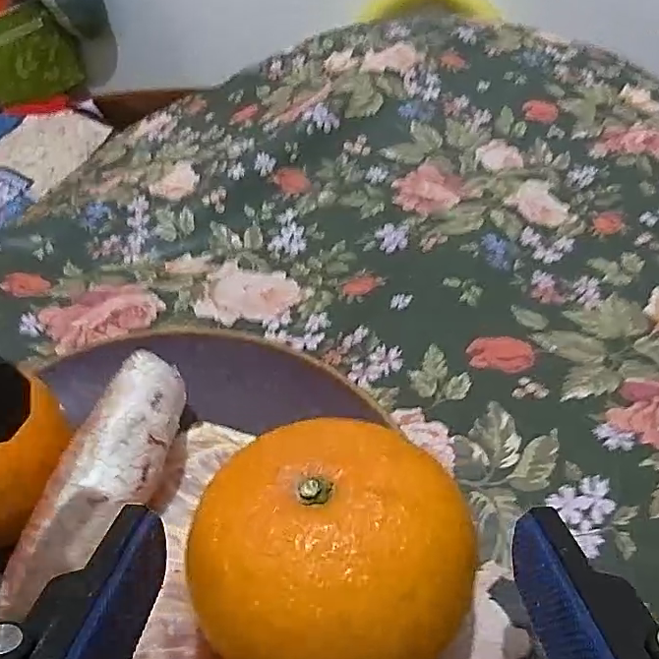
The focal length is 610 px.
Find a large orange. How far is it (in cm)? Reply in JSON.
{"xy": [333, 548], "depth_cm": 11.4}
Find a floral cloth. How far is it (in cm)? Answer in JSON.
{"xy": [569, 281], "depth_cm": 28.6}
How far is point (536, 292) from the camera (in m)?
0.28
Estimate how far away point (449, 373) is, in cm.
23.2
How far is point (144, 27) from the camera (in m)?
1.40
